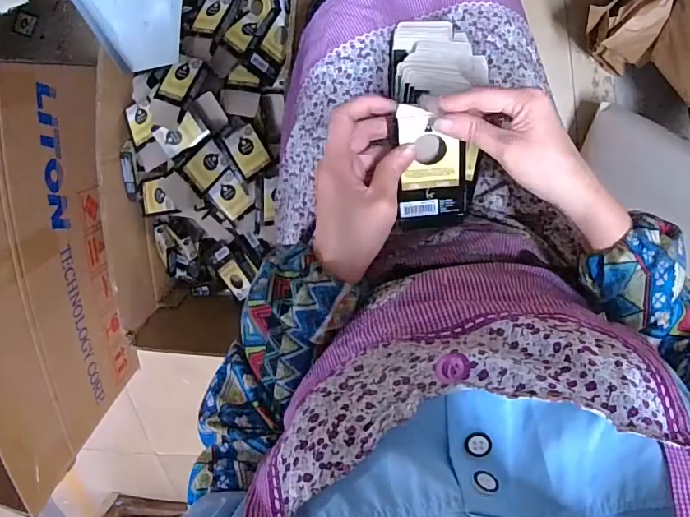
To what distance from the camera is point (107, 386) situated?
821mm

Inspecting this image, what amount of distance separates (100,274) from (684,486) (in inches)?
35.07

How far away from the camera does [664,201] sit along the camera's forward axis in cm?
63.9

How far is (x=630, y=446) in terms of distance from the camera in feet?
0.595

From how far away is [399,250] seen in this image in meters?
0.421

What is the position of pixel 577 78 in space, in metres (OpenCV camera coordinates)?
(0.472, -0.369, 0.916)

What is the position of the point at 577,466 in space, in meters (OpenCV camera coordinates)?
(0.094, 0.093, 0.188)

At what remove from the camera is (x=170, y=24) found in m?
0.365

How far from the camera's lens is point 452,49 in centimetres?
43.4

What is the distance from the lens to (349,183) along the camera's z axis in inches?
13.51

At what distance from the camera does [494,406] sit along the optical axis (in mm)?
219

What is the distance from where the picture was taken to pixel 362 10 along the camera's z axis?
44.5 cm

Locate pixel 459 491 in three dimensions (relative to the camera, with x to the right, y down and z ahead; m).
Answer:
(0.041, 0.095, 0.186)
